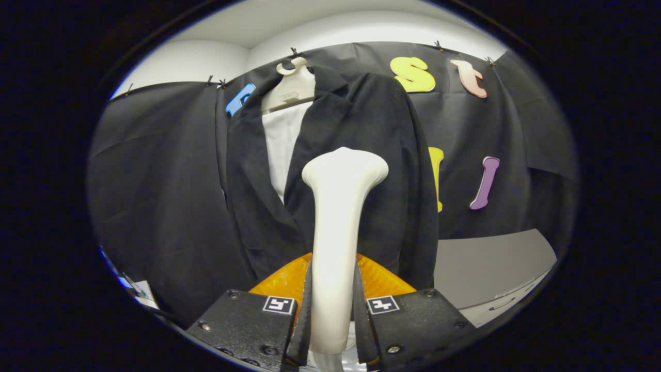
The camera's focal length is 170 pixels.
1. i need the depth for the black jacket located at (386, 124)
It's roughly 217 millimetres from the lens.
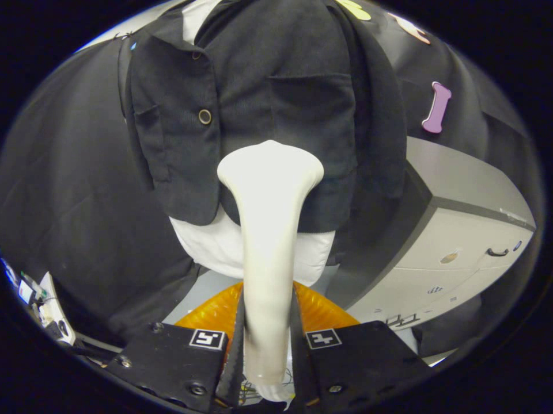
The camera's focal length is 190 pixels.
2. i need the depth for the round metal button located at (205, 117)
It's roughly 191 millimetres from the lens.
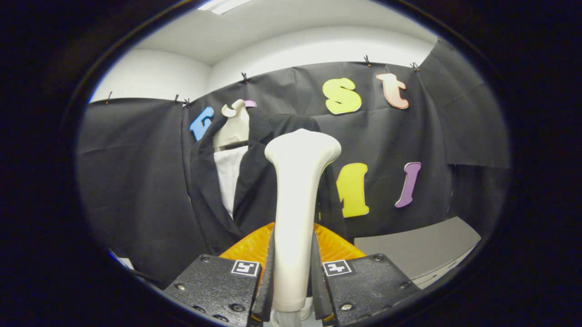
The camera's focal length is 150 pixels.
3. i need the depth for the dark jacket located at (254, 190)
It's roughly 286 millimetres from the lens.
